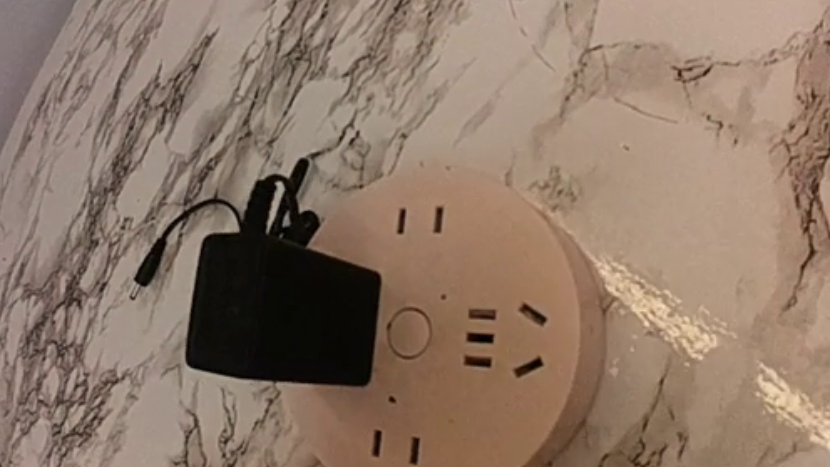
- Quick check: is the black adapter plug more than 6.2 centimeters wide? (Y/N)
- N
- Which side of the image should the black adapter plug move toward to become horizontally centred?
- right
